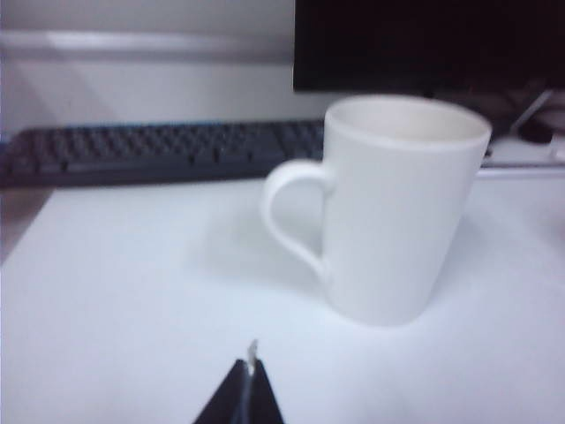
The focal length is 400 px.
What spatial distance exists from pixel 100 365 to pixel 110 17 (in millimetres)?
497

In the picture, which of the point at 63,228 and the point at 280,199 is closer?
the point at 63,228

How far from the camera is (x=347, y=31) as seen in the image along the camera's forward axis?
392 millimetres

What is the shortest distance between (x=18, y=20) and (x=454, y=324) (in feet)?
2.035

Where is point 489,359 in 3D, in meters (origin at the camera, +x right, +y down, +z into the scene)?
(0.114, 0.084, 0.230)

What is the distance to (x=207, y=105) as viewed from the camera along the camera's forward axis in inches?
23.29

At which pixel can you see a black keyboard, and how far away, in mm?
(159, 150), 418 mm

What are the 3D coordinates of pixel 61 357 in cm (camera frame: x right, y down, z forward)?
(-12.5, 7.9, 22.0)

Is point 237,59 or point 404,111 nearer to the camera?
point 404,111

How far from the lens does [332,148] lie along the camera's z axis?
0.682ft

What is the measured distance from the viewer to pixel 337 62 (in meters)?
0.408

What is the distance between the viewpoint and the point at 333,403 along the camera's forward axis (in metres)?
0.203

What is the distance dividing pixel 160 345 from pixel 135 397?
33mm

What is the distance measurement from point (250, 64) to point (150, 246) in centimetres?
36.0

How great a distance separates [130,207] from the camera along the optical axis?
0.360 meters

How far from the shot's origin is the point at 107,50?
54.9cm

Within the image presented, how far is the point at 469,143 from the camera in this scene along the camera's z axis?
0.607 feet

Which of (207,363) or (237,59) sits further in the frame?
(237,59)
